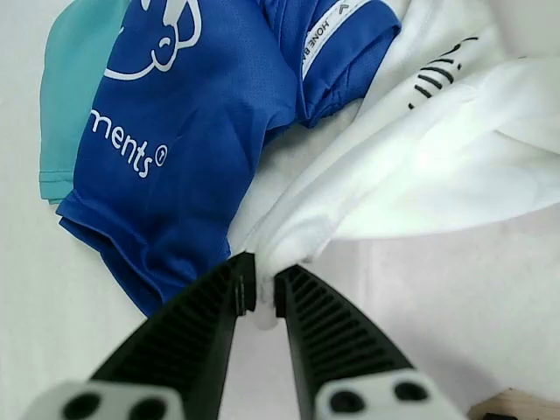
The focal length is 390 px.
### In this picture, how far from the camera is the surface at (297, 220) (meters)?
0.147 m

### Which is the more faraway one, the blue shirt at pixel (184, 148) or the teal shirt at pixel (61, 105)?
The teal shirt

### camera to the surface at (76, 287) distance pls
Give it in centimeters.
31.0 cm

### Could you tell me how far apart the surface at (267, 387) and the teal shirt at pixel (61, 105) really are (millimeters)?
229 mm

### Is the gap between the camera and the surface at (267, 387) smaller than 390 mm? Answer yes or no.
Yes

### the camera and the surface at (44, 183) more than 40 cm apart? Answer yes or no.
No

